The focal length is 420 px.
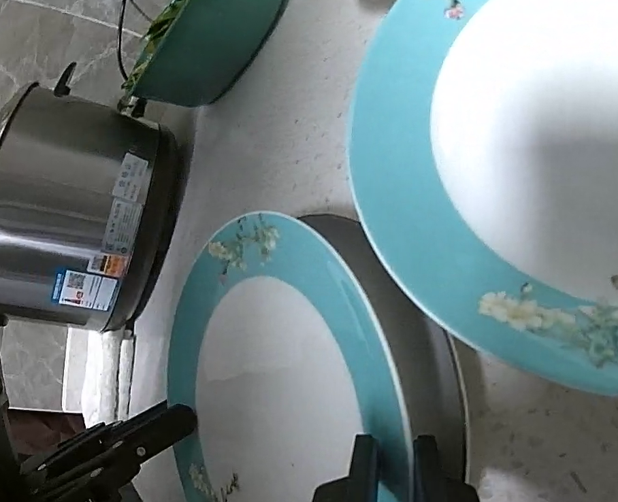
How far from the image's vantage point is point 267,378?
0.589 feet

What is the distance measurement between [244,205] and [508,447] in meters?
0.215

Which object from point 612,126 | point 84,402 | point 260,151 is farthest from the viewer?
point 84,402

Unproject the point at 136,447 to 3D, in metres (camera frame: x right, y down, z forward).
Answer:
(-0.093, 0.093, 0.183)

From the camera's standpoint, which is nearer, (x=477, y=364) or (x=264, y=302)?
(x=477, y=364)

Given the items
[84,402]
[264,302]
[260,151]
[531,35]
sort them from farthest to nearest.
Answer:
1. [84,402]
2. [260,151]
3. [264,302]
4. [531,35]

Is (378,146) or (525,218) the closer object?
(525,218)

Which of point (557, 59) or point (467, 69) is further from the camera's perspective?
point (467, 69)

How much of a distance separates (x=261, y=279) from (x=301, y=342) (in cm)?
4.0

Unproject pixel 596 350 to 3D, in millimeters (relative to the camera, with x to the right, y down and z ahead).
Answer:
(61, 19, 71)

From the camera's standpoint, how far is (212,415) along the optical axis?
0.214 metres

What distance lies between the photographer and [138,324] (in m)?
0.404

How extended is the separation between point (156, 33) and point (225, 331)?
12.65 inches

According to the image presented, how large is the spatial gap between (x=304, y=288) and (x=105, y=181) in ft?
0.870

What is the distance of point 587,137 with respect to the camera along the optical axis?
0.334ft

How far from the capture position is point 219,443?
0.669 feet

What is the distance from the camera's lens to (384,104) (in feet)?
0.494

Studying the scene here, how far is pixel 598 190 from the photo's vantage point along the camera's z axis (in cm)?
9.5

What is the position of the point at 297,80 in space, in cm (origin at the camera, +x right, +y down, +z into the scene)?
(-1.2, -11.6, 26.9)

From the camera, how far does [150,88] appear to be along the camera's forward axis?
339mm

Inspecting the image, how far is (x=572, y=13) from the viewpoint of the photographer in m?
0.115

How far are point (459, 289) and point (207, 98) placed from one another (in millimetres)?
351

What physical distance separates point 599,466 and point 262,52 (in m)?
0.375
